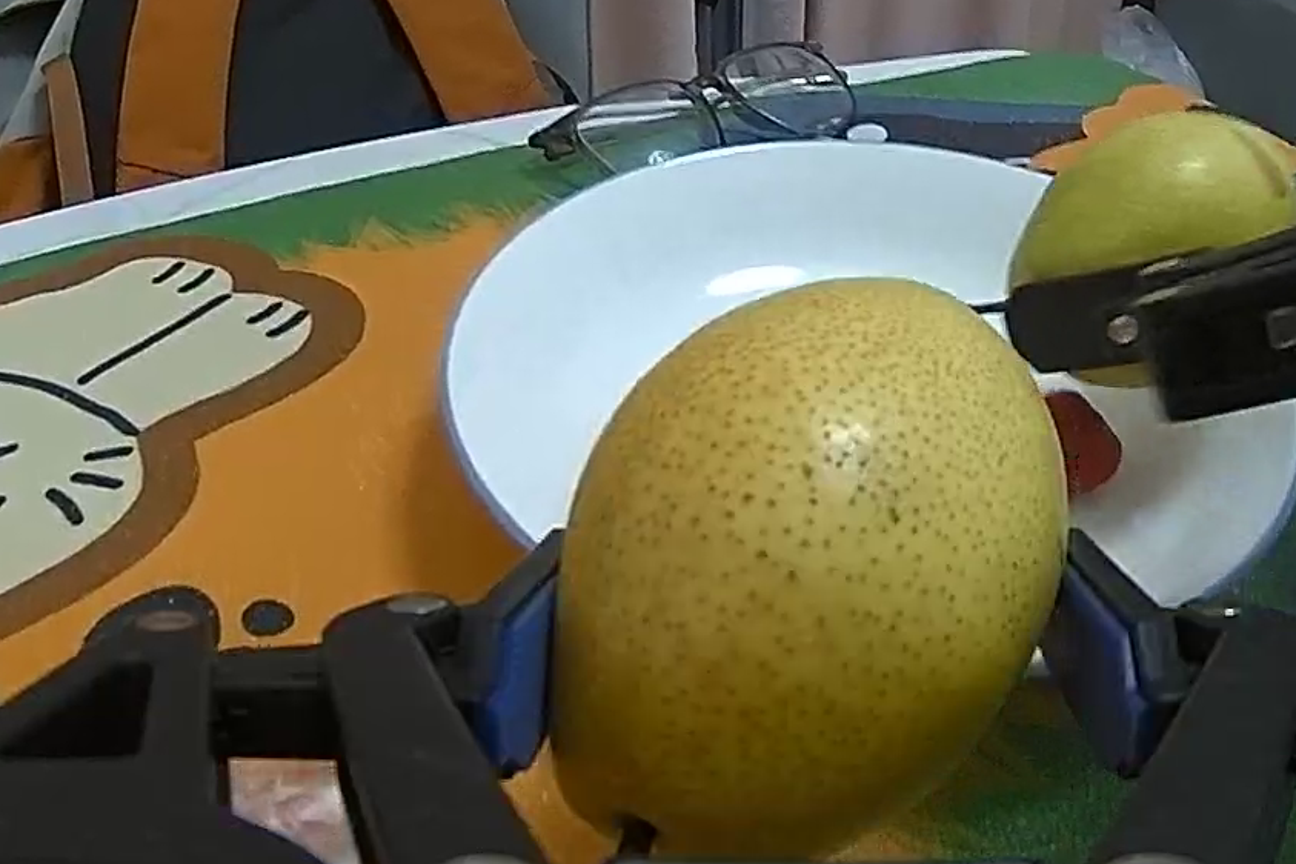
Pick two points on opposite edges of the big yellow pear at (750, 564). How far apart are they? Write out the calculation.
True span ~ 5.3 cm
Opposite edges: (563, 551), (1057, 586)
Span in pixels = sqrt((1057 - 563)**2 + (586 - 551)**2) = 495 px
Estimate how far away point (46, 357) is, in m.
0.298
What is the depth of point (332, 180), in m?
0.399
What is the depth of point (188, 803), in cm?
6.0
